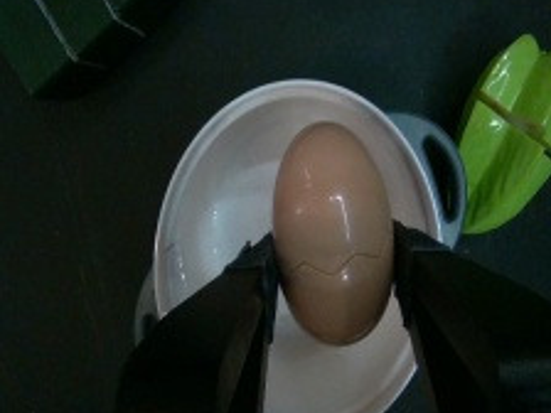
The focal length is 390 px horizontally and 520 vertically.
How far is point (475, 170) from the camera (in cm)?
18.5
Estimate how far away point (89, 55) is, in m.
0.161
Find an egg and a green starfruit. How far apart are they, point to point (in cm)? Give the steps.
Egg: pixel (333, 229), depth ≈ 10.9 cm
Green starfruit: pixel (520, 119), depth ≈ 17.7 cm
Gap in the image plane ≈ 9.6 cm
Depth gap = 17.7 - 10.9 = 6.8 cm
Total distance = √(gap in the image plane² + depth gap²) = √(9.6² + 6.8²) = 11.8 cm
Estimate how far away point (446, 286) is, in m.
0.096
